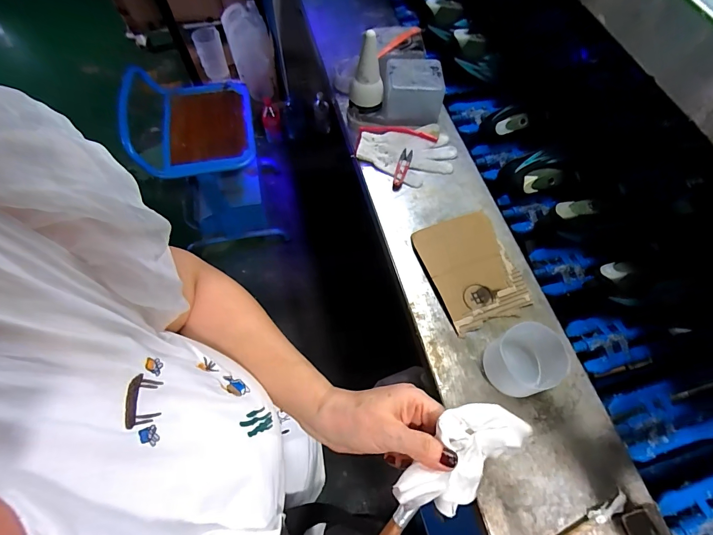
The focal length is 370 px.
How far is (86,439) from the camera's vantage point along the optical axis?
0.178 metres

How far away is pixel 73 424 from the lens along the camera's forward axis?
175 mm

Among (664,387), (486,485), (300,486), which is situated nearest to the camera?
(300,486)

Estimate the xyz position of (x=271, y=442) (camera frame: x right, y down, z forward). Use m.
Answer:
(-0.065, 0.135, 0.283)

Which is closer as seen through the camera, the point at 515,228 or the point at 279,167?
the point at 515,228

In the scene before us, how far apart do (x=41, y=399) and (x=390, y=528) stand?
0.813 feet

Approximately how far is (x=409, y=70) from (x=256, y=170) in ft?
2.871

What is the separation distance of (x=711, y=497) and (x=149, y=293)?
32.63 inches

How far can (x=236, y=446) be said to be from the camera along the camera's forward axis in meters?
0.249

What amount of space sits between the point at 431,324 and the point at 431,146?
408 mm

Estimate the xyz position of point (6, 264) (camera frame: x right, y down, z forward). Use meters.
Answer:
(-0.159, -0.001, 0.166)

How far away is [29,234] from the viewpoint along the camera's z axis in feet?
0.596

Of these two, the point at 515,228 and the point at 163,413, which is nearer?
the point at 163,413

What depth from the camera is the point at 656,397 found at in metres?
0.636

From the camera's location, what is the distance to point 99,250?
201 millimetres

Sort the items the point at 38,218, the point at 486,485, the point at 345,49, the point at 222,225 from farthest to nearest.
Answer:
the point at 222,225
the point at 345,49
the point at 486,485
the point at 38,218

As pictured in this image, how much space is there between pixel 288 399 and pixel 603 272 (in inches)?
23.14

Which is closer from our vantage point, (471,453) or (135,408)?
(135,408)

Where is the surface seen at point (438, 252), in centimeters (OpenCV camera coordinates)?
(15.1, -2.7, 67.2)

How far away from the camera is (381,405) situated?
1.000 ft

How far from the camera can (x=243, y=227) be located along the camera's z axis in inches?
59.12

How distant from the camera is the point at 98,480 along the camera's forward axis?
0.179m

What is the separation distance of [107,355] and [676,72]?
0.602 m
